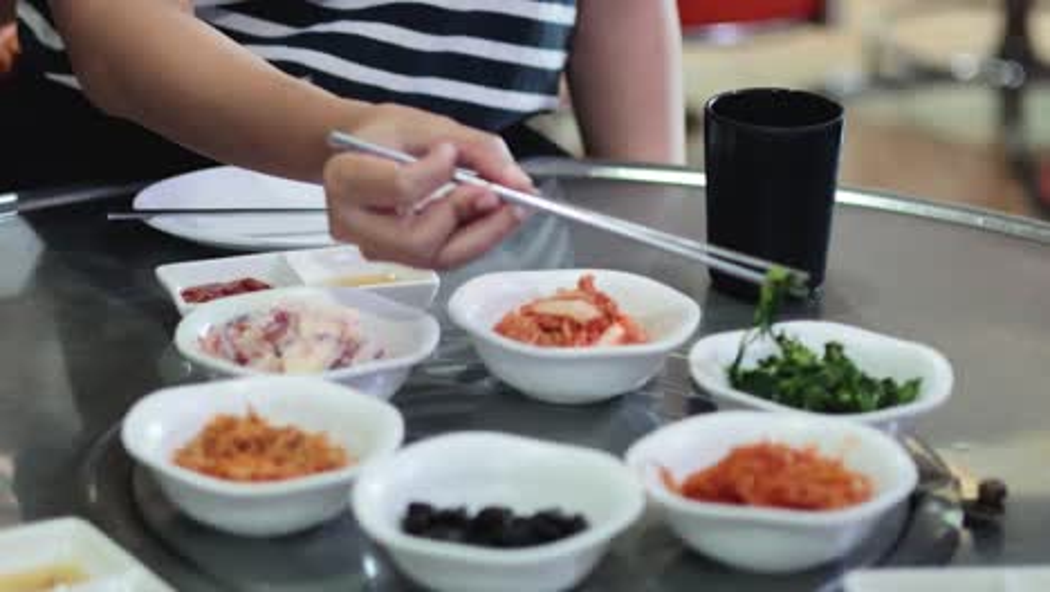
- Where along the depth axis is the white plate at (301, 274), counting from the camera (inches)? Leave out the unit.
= 51.4
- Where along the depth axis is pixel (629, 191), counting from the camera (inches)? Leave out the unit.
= 57.5
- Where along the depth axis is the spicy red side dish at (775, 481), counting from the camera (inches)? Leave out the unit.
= 42.1
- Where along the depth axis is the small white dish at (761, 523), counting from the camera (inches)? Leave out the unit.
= 41.3
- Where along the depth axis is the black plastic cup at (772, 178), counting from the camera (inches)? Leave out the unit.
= 50.3
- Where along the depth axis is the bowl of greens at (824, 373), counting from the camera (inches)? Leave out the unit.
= 45.7
